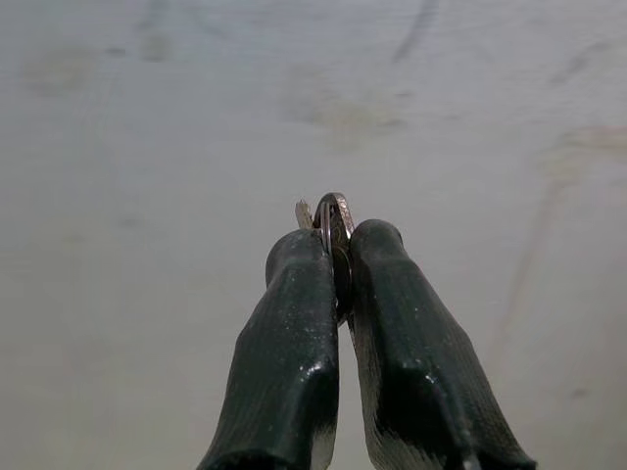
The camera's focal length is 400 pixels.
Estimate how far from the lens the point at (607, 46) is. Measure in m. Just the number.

0.337

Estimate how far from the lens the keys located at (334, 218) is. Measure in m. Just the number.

0.101

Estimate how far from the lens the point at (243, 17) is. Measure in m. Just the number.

0.348

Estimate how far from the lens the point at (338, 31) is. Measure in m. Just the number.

0.349

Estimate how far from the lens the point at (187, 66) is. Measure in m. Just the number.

0.370

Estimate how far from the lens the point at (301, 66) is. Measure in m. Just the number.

0.364

